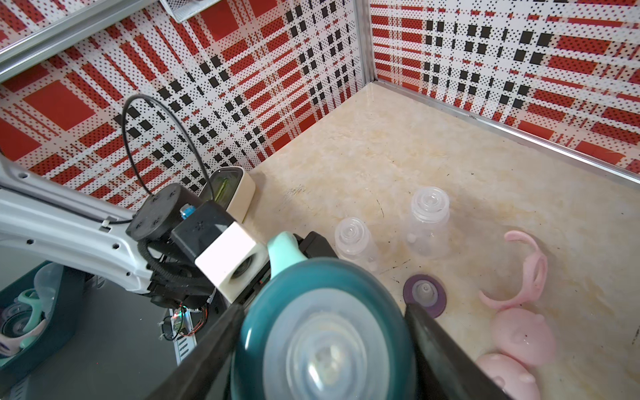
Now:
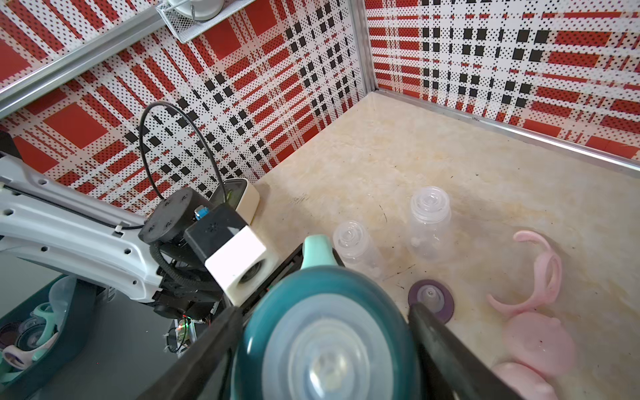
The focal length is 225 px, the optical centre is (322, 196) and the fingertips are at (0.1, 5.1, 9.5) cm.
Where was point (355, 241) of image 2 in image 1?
[356, 238]
